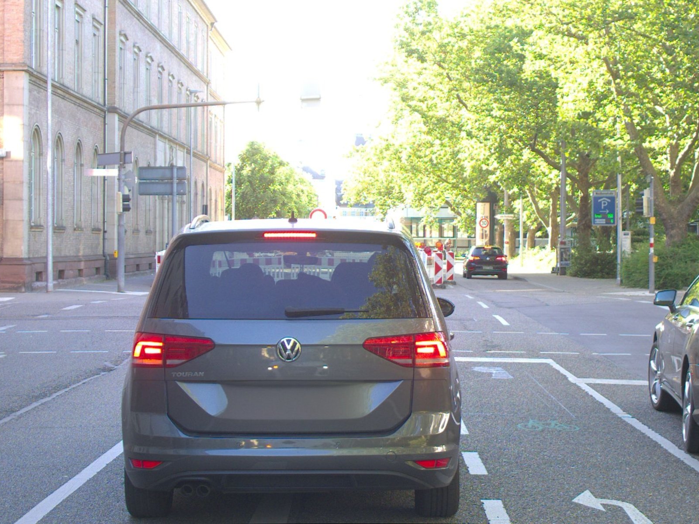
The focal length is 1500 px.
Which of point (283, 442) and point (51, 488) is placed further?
point (51, 488)

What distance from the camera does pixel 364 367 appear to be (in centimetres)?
728

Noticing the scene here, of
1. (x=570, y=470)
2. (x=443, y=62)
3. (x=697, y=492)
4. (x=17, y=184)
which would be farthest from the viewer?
(x=443, y=62)

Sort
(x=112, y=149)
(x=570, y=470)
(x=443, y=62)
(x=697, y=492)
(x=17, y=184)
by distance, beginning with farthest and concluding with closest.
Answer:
(x=443, y=62) > (x=112, y=149) > (x=17, y=184) > (x=570, y=470) > (x=697, y=492)

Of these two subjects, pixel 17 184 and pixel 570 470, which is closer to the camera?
pixel 570 470

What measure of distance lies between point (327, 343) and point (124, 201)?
4571 centimetres

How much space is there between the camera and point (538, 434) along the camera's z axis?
11779mm

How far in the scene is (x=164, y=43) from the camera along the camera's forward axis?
60991mm

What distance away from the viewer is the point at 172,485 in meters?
7.30

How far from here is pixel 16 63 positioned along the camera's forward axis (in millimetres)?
39742

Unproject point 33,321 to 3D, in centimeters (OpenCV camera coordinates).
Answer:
(-563, 106, 2669)

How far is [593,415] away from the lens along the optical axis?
517 inches

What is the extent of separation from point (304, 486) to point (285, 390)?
0.47m

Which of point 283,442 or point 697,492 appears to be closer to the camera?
point 283,442

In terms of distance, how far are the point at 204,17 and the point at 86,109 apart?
29171mm

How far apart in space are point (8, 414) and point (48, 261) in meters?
28.4

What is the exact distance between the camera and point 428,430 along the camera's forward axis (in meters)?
7.31

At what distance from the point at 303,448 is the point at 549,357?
12275 millimetres

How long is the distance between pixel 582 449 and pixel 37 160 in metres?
30.8

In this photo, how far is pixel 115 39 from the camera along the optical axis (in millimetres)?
51399

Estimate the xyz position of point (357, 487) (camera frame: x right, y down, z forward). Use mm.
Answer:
(40, 1091, 7302)

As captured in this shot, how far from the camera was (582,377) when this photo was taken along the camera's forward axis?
1678cm

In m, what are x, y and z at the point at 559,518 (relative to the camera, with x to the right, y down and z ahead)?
(1.15, 1.39, 8.17)
